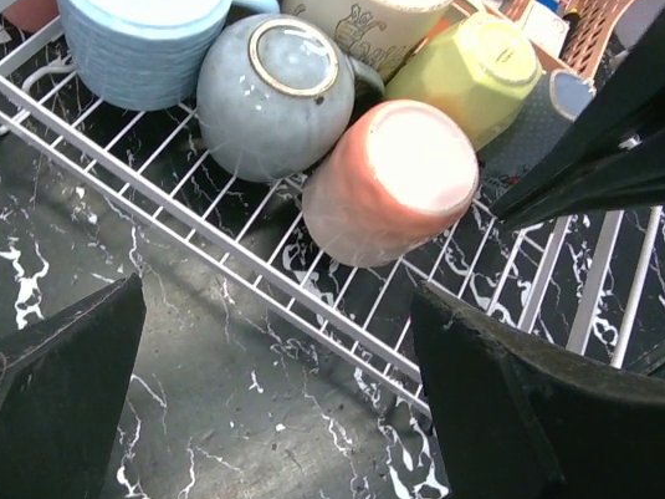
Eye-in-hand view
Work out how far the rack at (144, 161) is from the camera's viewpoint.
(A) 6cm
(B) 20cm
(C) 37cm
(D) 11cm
(C)
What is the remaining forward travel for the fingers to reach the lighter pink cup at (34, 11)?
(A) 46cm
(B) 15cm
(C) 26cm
(C)
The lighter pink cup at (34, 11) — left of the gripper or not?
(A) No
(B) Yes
(B)
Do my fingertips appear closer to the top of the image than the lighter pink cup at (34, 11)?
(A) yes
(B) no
(B)
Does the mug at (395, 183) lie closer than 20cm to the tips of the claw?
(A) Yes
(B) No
(A)
